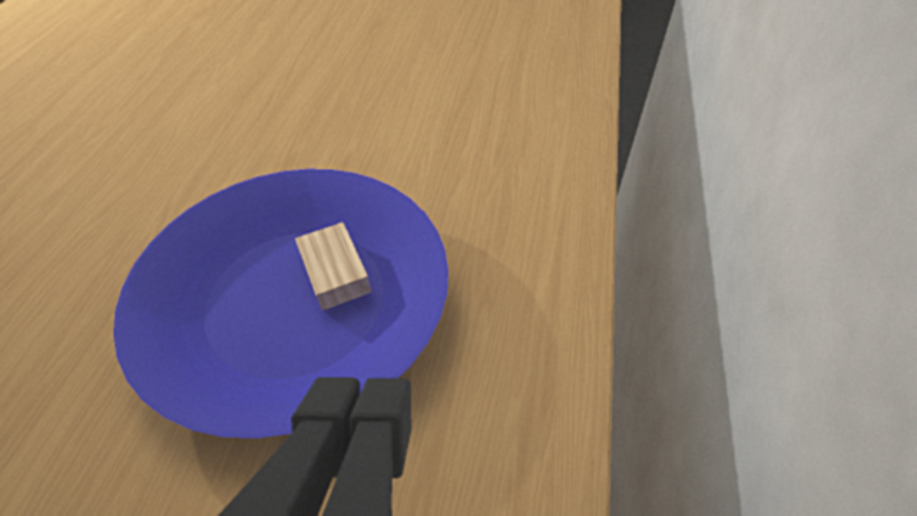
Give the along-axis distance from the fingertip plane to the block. around 21.1 cm
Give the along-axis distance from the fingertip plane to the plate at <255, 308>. around 20.6 cm
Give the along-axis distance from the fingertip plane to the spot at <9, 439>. around 14.7 cm
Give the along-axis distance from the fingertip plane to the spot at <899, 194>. around 8.8 cm
